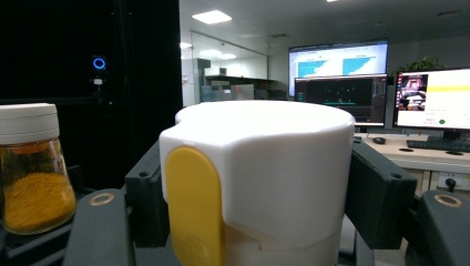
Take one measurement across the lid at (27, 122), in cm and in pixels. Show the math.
Physical size ≈ 3.6 cm
Opposite edges: (27, 104), (29, 141)
Size in pixels = √((29 − 27)² + (141 − 104)²) = 37 px
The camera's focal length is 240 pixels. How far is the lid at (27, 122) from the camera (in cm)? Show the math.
Distance from the camera = focal length × physical size ÷ size in pixels = 240 × 3.6 ÷ 37 = 23.4 cm
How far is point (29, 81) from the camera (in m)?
1.041
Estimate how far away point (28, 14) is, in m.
1.033
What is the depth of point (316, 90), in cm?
180.4
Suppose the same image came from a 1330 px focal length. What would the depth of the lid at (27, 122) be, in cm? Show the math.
Distance from the camera = focal length × physical size ÷ size in pixels = 1330 × 3.6 ÷ 37 = 129.4 cm
